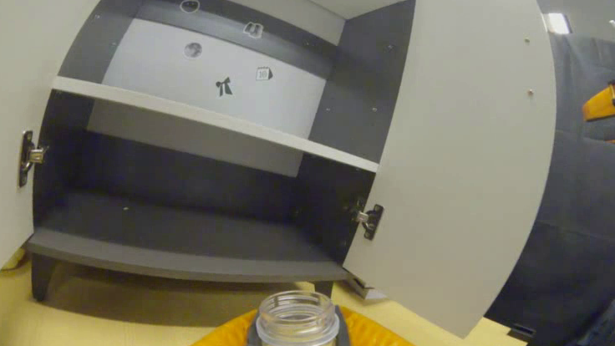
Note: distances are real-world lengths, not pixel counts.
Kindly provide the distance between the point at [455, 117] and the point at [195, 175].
~51.2 centimetres
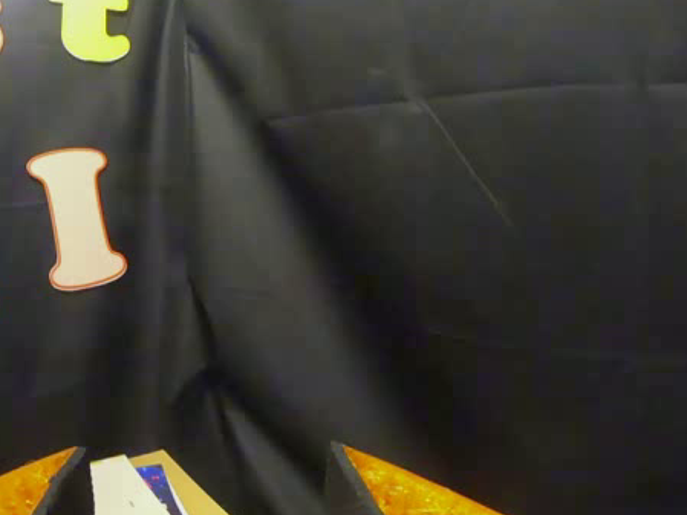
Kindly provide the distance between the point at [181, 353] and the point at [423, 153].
~68.8 centimetres
